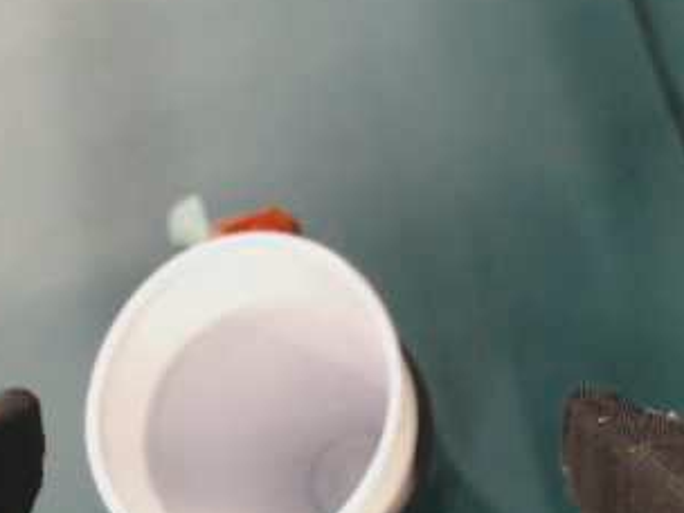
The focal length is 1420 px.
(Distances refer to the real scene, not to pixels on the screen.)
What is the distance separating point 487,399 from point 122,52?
0.171 m

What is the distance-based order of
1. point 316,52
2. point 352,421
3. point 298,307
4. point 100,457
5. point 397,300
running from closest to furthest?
point 100,457 < point 298,307 < point 352,421 < point 397,300 < point 316,52

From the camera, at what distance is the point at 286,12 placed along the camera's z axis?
0.473 metres

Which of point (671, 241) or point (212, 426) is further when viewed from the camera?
point (671, 241)

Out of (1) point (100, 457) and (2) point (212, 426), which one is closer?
(1) point (100, 457)

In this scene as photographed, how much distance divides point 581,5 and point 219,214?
0.439 ft

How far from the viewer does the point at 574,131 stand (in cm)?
44.1

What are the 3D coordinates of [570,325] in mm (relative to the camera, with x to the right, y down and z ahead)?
(67, 20, 413)

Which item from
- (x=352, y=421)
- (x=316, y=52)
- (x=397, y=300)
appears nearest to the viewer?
(x=352, y=421)

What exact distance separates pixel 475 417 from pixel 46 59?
19.0 cm

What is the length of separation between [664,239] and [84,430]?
0.595 feet

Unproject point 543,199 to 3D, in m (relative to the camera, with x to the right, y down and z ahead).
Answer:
(0.061, -0.017, 0.432)

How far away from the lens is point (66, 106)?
468 mm

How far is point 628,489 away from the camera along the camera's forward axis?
102mm

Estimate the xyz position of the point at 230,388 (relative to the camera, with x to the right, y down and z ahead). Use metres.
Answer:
(-0.029, 0.034, 0.365)

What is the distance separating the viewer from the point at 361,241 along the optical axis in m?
0.433

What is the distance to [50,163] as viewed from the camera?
1.506 ft

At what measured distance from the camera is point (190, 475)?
34.8cm

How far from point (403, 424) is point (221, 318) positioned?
0.061m

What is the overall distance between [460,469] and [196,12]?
181 millimetres

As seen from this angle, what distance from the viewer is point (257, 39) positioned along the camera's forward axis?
47.0 cm

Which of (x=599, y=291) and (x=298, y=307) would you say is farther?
(x=599, y=291)

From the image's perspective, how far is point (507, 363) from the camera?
410 millimetres
